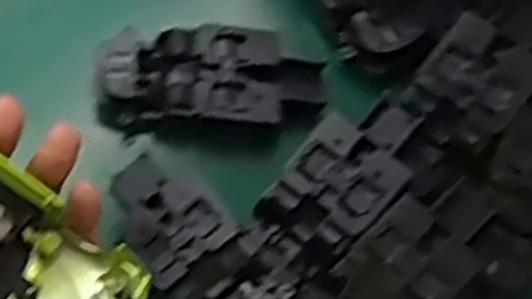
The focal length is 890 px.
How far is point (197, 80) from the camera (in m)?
0.383
